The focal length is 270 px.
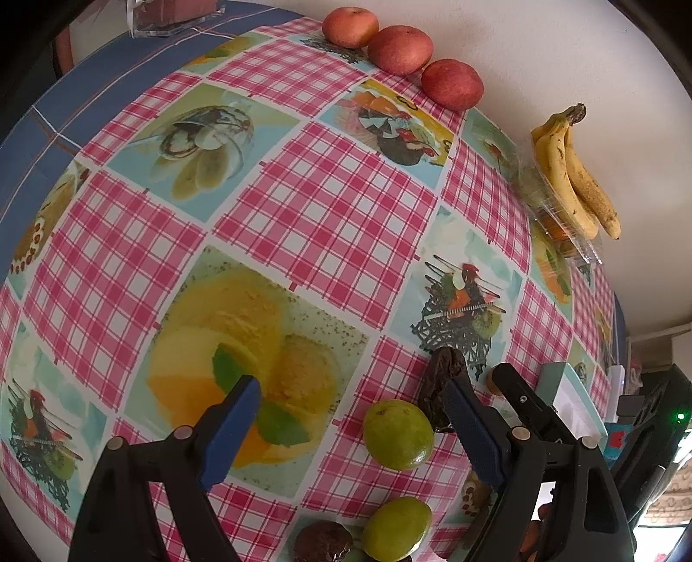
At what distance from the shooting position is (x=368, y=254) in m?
0.174

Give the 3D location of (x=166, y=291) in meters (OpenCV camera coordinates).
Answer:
(-0.106, -0.007, 0.126)

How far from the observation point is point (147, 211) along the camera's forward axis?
4.97 inches

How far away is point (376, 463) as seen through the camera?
0.151 m

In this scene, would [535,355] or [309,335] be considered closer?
[309,335]

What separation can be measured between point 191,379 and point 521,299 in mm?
280

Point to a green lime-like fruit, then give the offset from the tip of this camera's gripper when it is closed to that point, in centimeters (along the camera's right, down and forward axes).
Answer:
(398, 433), offset (2.5, 3.3, -0.5)

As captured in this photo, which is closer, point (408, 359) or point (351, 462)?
point (351, 462)

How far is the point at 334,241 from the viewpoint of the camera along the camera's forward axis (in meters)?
0.168

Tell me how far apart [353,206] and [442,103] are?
225mm

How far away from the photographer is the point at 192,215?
138 mm

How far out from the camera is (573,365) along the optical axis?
25.0cm

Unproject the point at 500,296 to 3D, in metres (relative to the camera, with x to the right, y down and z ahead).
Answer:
(0.136, -0.007, 0.214)

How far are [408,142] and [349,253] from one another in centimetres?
13.3

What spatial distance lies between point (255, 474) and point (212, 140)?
0.225 m

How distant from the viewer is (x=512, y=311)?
21.8 centimetres

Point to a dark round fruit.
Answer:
(323, 543)

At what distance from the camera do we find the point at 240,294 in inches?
5.59

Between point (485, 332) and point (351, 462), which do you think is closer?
point (351, 462)
